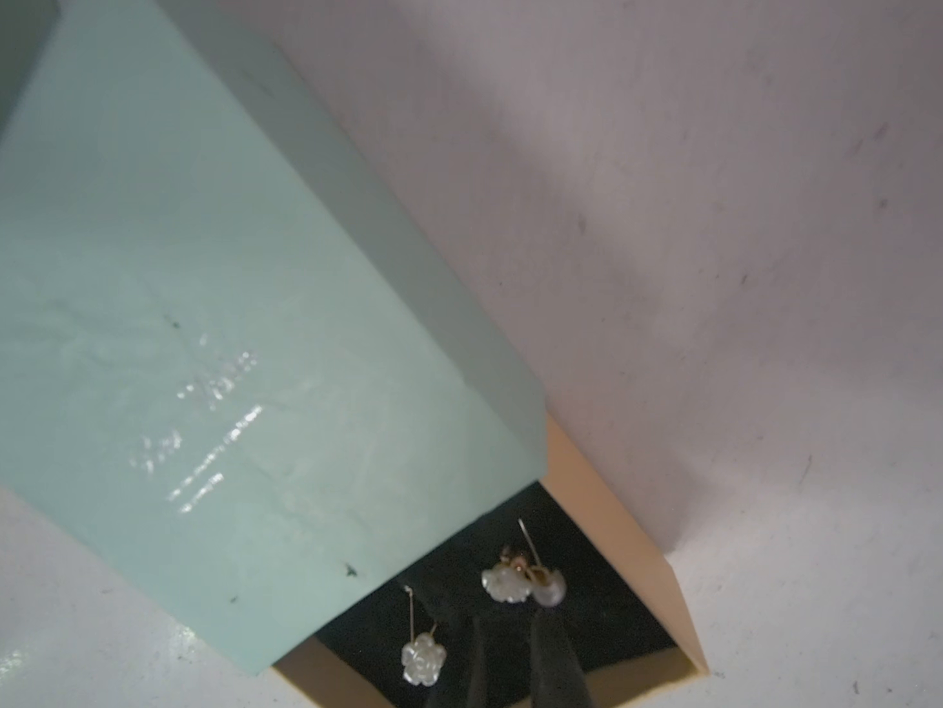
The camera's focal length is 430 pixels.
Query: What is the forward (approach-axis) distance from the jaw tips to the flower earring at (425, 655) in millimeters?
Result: 13 millimeters.
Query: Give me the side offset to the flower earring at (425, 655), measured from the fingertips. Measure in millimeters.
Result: 15 millimeters left, more or less.
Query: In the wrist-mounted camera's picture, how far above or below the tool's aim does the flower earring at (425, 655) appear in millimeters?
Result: A correction of 26 millimeters down.
